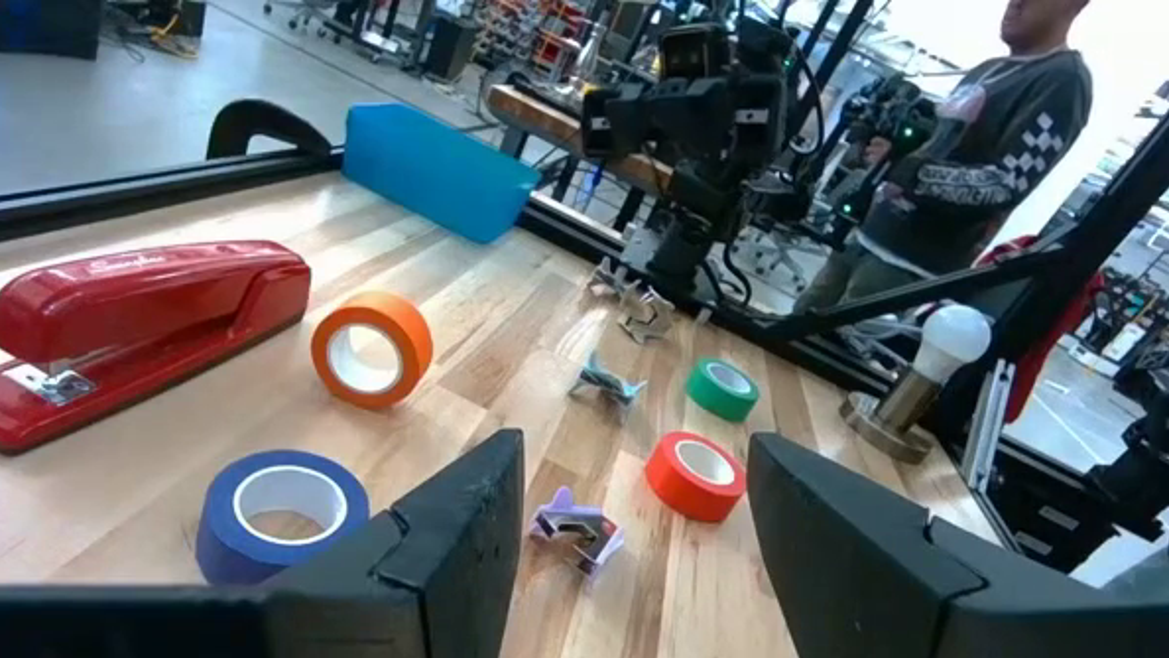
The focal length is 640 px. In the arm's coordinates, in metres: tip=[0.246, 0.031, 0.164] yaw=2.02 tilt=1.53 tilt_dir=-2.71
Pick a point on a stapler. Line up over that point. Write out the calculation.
Stapler: at (124, 337)
Going straight down, the gripper lands: below the picture
Offset right in the picture ~ -0.179 m
Offset up in the picture ~ 0.165 m
Picture right, in the arm's axes = (cos(yaw), sin(yaw)) = (cos(2.02), sin(2.02)) = (-0.434, 0.901)
Picture up, in the arm's axes = (-sin(yaw), cos(yaw)) = (-0.901, -0.434)
Move = offset right * picture right + offset up * picture up = -0.179 * (-0.434, 0.901) + 0.165 * (-0.901, -0.434) = (-0.071, -0.233) m
Target = tip + move = (0.246, 0.031) + (-0.071, -0.233) = (0.175, -0.202) m
Distance to move = sqrt((-0.071)**2 + (-0.233)**2) = 0.244 m
Lined up before moving (within 0.02 m)? 0.244 >= 0.02, so no
